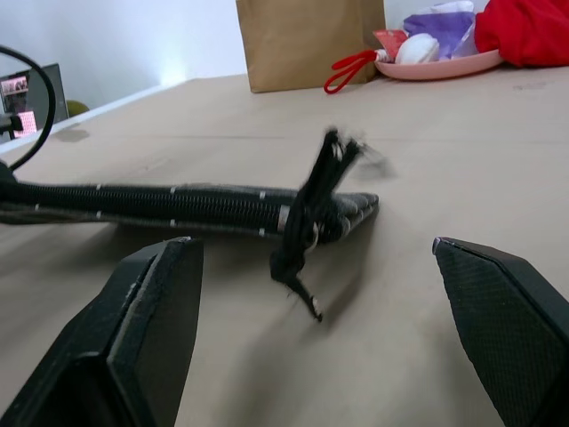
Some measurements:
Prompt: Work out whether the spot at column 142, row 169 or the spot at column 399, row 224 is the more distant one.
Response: the spot at column 142, row 169

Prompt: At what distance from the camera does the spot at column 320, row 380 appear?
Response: about 0.119 m

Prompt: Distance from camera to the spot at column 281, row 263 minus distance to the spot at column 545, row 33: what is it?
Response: about -0.280 m

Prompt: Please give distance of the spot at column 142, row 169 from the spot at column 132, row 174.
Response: about 0.013 m

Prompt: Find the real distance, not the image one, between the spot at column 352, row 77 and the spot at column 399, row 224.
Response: about 0.398 m

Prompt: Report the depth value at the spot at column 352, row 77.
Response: about 0.525 m

